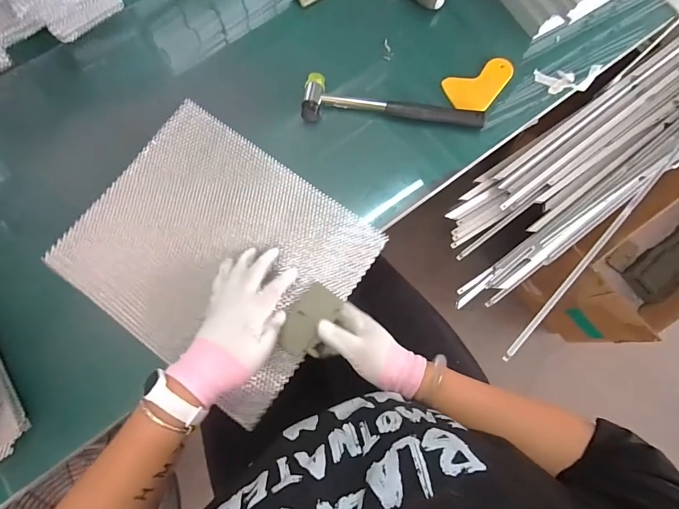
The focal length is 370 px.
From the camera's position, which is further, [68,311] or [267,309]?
[68,311]

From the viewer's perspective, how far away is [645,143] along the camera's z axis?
0.660 metres

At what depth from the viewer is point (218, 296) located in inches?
16.62

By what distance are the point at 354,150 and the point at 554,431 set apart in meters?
0.884

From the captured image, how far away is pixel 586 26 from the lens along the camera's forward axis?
56.7 cm

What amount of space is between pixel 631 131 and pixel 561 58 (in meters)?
0.208

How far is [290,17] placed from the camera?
90.7cm

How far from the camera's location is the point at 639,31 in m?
0.602

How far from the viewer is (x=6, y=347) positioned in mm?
446

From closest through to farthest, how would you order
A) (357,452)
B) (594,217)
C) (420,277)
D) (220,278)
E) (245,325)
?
(357,452) < (245,325) < (220,278) < (594,217) < (420,277)

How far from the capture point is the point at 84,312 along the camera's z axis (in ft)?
1.901

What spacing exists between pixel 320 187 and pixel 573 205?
26.72 inches

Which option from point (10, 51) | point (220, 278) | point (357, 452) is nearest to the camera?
point (357, 452)

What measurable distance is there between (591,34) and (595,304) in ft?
1.587

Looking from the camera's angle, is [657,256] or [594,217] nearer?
[594,217]

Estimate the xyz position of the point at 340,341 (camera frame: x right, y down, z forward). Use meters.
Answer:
(0.002, 0.096, 0.407)

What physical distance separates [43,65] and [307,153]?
0.637m

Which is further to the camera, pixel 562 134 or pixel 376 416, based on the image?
pixel 562 134

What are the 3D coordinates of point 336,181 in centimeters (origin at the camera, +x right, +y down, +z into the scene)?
(-1.0, -22.3, 112.8)

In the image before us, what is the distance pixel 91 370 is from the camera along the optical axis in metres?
0.543

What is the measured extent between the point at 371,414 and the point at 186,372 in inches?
7.38

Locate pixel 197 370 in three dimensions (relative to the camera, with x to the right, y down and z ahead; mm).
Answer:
(-141, 116, 369)

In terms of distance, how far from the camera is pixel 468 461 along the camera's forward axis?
0.243 meters
